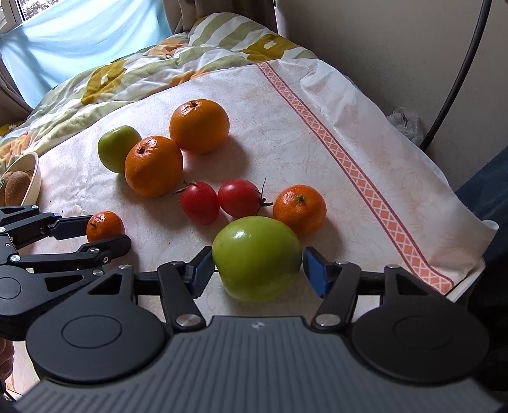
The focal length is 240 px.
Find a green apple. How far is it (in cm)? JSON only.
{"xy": [256, 253], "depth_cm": 11.4}
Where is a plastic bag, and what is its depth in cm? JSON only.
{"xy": [406, 121], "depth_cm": 60.4}
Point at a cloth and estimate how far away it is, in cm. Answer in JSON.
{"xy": [223, 40], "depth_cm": 85.7}
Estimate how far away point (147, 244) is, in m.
0.187
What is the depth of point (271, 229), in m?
0.122
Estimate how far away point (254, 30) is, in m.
0.822
